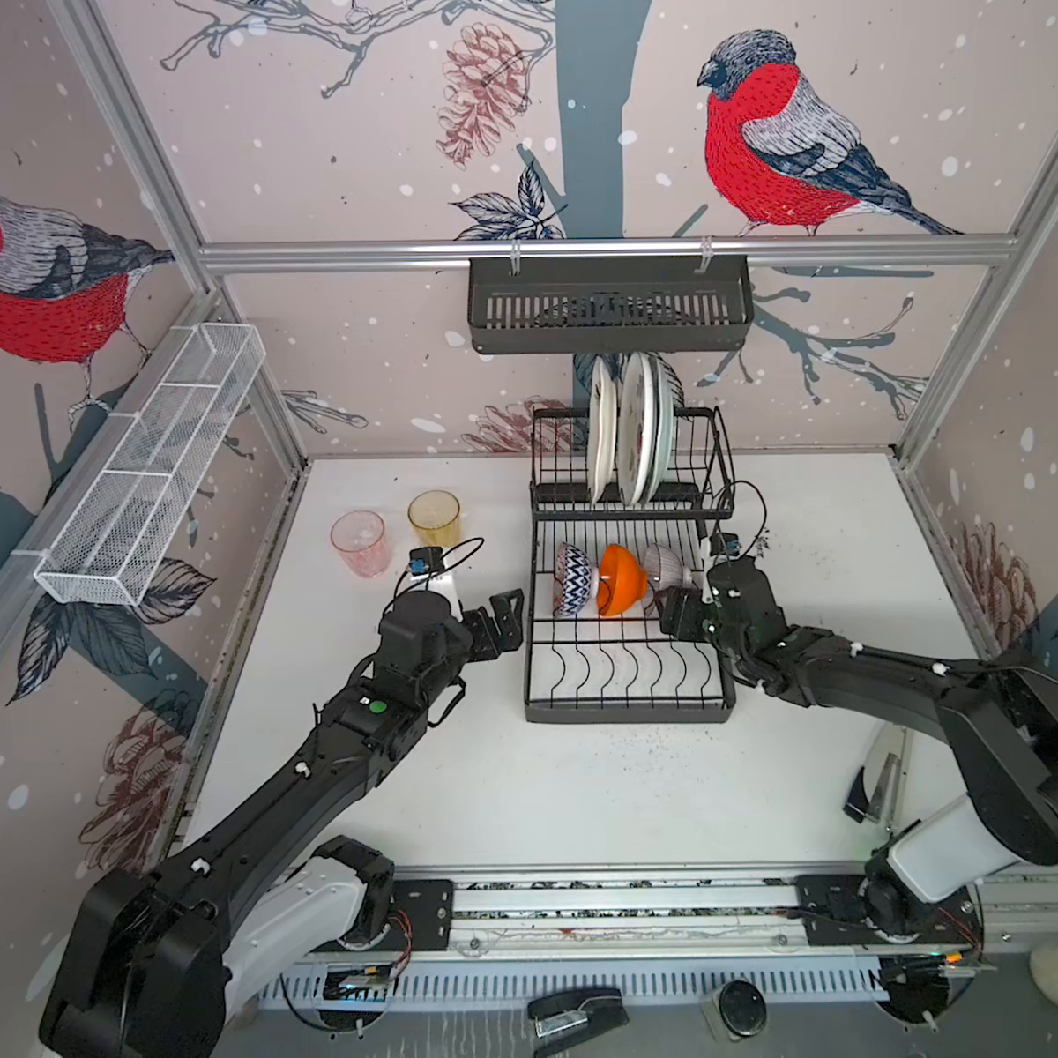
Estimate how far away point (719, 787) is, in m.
0.842
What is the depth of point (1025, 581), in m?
0.949
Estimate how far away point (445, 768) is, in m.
0.861
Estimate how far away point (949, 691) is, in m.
0.498
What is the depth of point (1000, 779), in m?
0.453
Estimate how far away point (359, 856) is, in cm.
66.9
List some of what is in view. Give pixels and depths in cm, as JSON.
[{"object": "cream white plate", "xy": [602, 402], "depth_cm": 76.1}, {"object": "pink plastic cup", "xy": [363, 547], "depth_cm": 100.2}, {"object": "mint green plate", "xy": [652, 391], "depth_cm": 76.7}, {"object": "aluminium base rail", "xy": [689, 934], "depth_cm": 73.6}]
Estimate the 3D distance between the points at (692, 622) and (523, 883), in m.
0.379
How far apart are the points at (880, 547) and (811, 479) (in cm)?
18.0
